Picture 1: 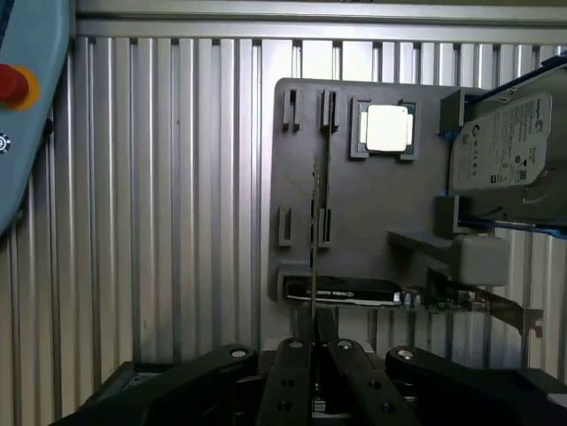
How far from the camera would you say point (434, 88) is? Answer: Around 33.7 cm.
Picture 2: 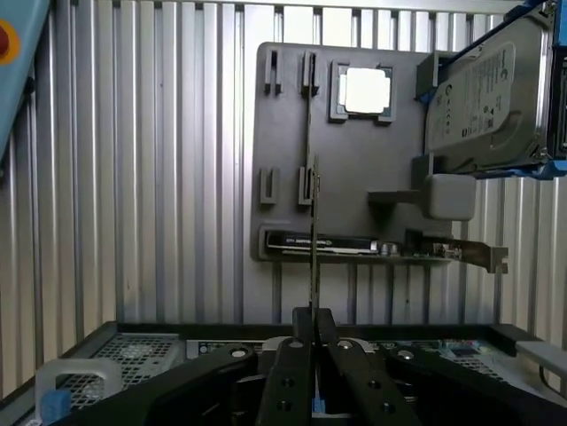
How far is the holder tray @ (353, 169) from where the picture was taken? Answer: Around 35.1 cm.
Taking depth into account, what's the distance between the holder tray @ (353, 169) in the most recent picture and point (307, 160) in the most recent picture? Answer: Around 5.1 cm.
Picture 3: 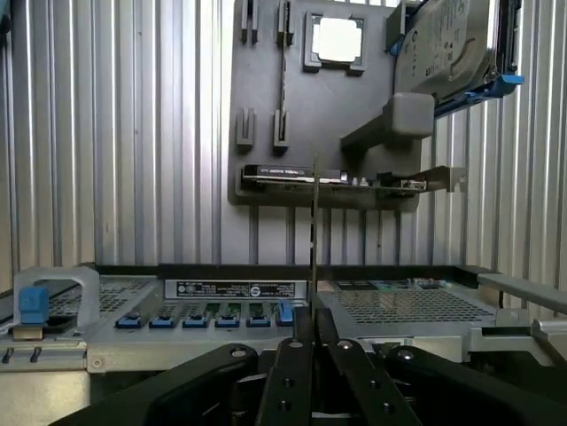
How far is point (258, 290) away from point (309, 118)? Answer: Around 18.6 cm.
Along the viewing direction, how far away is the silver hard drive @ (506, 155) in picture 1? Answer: Around 25.5 cm.
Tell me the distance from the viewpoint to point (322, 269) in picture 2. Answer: Around 36.1 cm.
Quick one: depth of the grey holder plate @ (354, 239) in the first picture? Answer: Around 34.1 cm.
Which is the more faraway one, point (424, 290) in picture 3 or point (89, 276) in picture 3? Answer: Point (424, 290) in picture 3.
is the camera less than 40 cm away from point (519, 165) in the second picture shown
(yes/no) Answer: Yes.
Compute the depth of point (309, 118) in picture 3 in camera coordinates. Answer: Around 36.4 cm.
